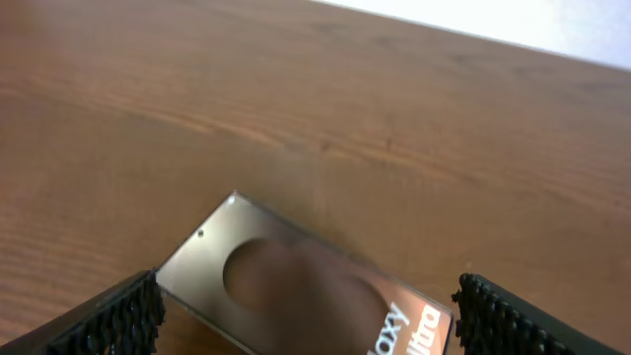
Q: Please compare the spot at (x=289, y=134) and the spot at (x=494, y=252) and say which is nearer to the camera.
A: the spot at (x=494, y=252)
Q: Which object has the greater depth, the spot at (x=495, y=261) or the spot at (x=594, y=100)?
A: the spot at (x=594, y=100)
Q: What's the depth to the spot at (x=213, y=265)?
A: ~19.0 centimeters
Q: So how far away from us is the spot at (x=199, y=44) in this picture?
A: ~35.8 centimeters
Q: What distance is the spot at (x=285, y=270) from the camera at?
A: ~19.8 centimeters
